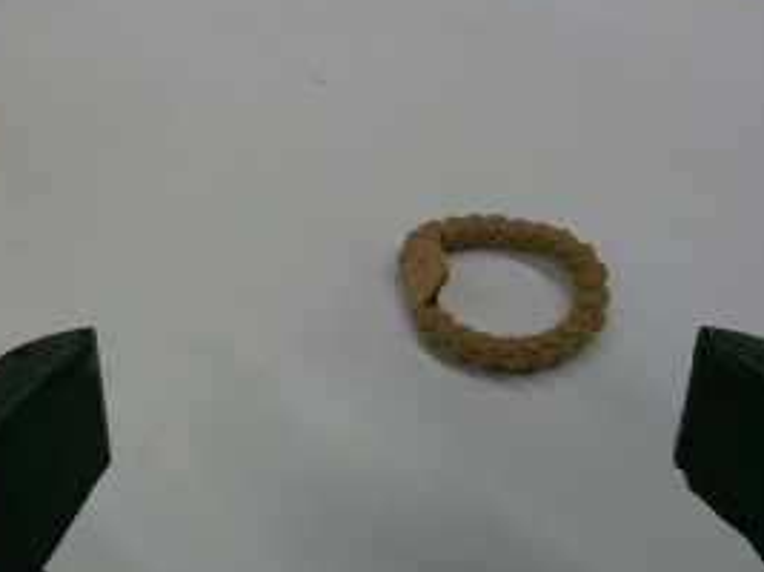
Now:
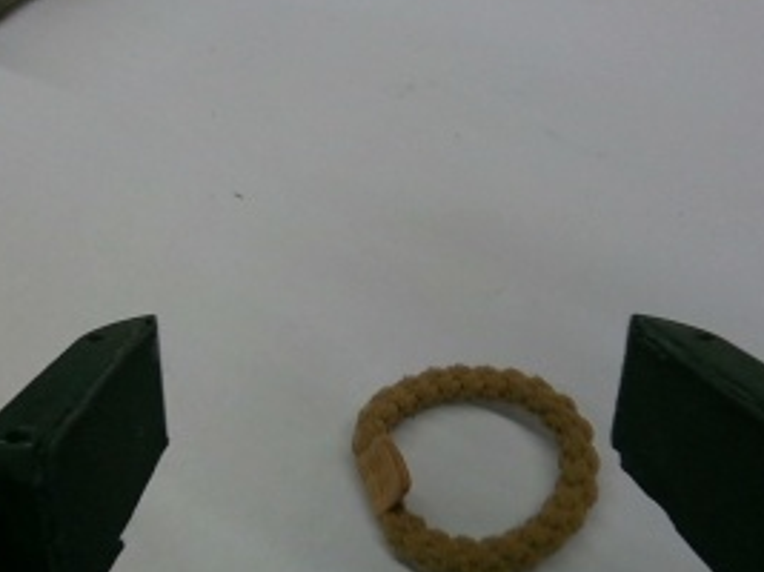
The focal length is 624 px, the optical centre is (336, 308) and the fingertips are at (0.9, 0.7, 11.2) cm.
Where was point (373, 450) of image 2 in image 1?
[417, 255]
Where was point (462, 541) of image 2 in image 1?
[484, 334]
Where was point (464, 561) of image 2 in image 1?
[485, 347]
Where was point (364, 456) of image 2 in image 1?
[408, 263]
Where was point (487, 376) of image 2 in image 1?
[521, 225]
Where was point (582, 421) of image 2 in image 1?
[599, 263]
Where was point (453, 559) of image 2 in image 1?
[476, 344]
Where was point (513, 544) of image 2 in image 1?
[529, 343]
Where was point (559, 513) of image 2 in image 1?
[571, 327]
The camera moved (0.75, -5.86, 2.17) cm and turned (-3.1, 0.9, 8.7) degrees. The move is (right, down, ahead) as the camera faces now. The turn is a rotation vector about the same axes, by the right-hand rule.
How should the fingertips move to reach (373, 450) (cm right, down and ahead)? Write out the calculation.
In image 1: (417, 255)
Lens distortion: small
Without the rotation = (417, 255) rotated by (3.1, -0.9, -8.7) degrees = (396, 210)
Parallax in y = 210 - 450 = -240 px
Pixels from centre = 210 - 308 = -98 px
Depth = (focal length × move down - pixels from centre × move ahead) / parallax = (624 × (-5.86) - (-98) × 2.17) / (-240) = (-3656.64 - (-212.66)) / (-240) = -3443.98 / (-240) = 14.3 cm
Right of the camera = (x - centre x) × depth / focal length = (373 - 336) × 14.3 / 624 = 0.8 cm
Down from the camera = (y - centre y) × depth / focal length = (450 - 308) × 14.3 / 624 = 3.3 cm
From the fingertips = (right, down, depth) - fingertips = (0.8, 3.3, 14.3) - (0.9, 0.7, 11.2) = (-0.1, 2.6, 3.1) cm
Would closing now pinch that exact spot? no
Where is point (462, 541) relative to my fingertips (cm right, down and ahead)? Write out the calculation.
In image 1: (484, 334)
Lens distortion: small
Without the rotation = (484, 334) rotated by (3.1, -0.9, -8.7) degrees = (473, 278)
Parallax in y = 278 - 541 = -263 px
Pixels from centre = 278 - 308 = -30 px
Depth = (focal length × move down - pixels from centre × move ahead) / parallax = (624 × (-5.86) - (-30) × 2.17) / (-263) = (-3656.64 - (-65.1)) / (-263) = -3591.54 / (-263) = 13.7 cm
Right of the camera = (x - centre x) × depth / focal length = (462 - 336) × 13.7 / 624 = 2.8 cm
Down from the camera = (y - centre y) × depth / focal length = (541 - 308) × 13.7 / 624 = 5.1 cm
From the fingertips = (right, down, depth) - fingertips = (2.8, 5.1, 13.7) - (0.9, 0.7, 11.2) = (1.9, 4.4, 2.5) cm
Would closing now pinch that exact spot? no
